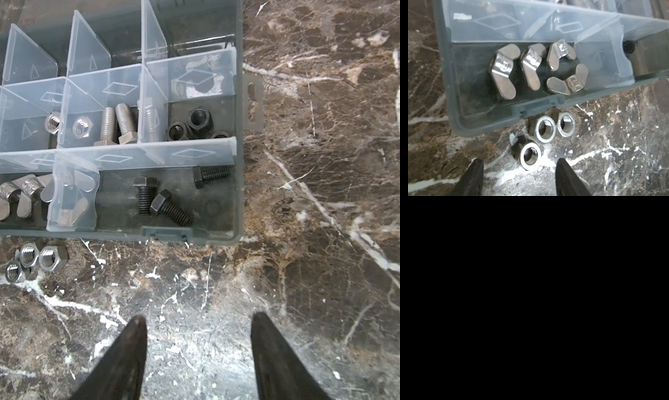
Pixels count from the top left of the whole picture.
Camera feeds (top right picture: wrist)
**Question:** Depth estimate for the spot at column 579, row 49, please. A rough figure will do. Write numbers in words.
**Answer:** one hundred seventy-seven millimetres

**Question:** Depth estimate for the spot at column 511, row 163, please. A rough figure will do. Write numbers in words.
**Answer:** one hundred thirty-two millimetres

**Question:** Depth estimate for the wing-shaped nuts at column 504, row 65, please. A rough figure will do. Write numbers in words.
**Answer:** one hundred fourteen millimetres

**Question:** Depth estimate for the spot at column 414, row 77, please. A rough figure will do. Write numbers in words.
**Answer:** ninety-five millimetres

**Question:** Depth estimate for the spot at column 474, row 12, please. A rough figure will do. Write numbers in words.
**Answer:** seventy-seven millimetres

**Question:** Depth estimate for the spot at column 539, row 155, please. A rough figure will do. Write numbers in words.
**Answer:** one hundred thirty-seven millimetres

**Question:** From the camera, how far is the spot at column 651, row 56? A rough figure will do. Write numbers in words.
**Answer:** two hundred forty-nine millimetres

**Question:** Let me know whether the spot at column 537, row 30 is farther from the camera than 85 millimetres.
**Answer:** yep

